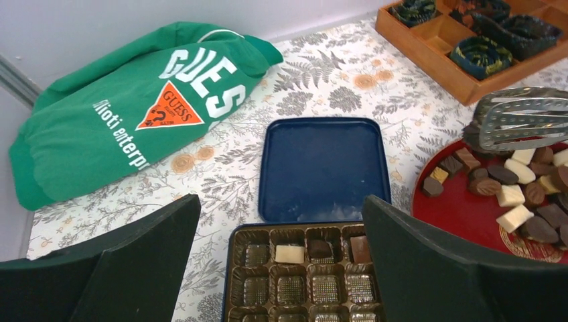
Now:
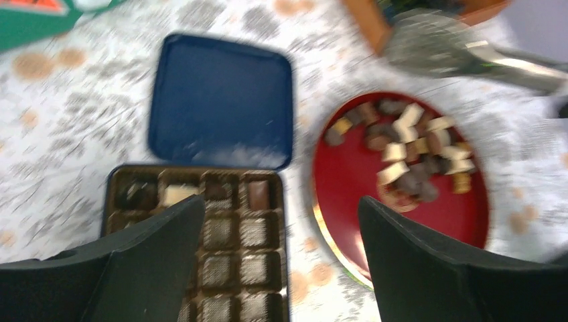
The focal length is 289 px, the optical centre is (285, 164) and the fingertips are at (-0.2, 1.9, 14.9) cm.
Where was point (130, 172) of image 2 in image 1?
[246, 233]
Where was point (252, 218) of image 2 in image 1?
[358, 273]
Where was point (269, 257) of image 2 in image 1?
[378, 315]
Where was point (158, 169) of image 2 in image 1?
[267, 229]
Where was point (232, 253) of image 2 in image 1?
[339, 307]
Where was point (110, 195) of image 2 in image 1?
[231, 253]
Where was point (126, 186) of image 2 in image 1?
[244, 247]
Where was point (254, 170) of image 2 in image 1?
[352, 223]
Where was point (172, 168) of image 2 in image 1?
[279, 226]
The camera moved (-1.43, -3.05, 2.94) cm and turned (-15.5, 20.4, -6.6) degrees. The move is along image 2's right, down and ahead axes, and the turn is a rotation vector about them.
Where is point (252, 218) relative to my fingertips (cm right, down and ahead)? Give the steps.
Same point in image 1: (358, 273)
Lens distortion: small
Without the rotation = (358, 273) rotated by (15.5, -20.4, 6.6) degrees = (244, 190)
Disparity in y = 190 - 218 = -28 px
Pixels from centre = 190 - 164 = 26 px
Depth = (focal length · move down - pixels from centre · move ahead) / disparity = (289 · (-3.05) - 26 · 2.94) / (-28) = (-881.45 - 76.44) / (-28) = -957.89 / (-28) = 34.2 cm
Right of the camera = (x - centre x) · depth / focal length = (252 - 285) · 34.2 / 289 = -3.9 cm
Down from the camera = (y - centre y) · depth / focal length = (218 - 164) · 34.2 / 289 = 6.4 cm
Offset = (right, down, depth) - fingertips = (-3.9, 6.4, 34.2) - (-0.2, 1.9, 14.9) = (-3.7, 4.5, 19.3) cm
Between the fingers? no
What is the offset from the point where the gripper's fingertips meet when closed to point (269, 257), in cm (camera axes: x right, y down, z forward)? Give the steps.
Same point in image 1: (378, 315)
Lens distortion: small
Without the rotation = (378, 315) rotated by (15.5, -20.4, 6.6) degrees = (257, 225)
Disparity in y = 225 - 257 = -32 px
Pixels from centre = 225 - 164 = 61 px
Depth = (focal length · move down - pixels from centre · move ahead) / disparity = (289 · (-3.05) - 61 · 2.94) / (-32) = (-881.45 - 179.34) / (-32) = -1060.79 / (-32) = 33.1 cm
Right of the camera = (x - centre x) · depth / focal length = (269 - 285) · 33.1 / 289 = -1.8 cm
Down from the camera = (y - centre y) · depth / focal length = (257 - 164) · 33.1 / 289 = 10.7 cm
Offset = (right, down, depth) - fingertips = (-1.8, 10.7, 33.1) - (-0.2, 1.9, 14.9) = (-1.6, 8.8, 18.2) cm
Between the fingers? no
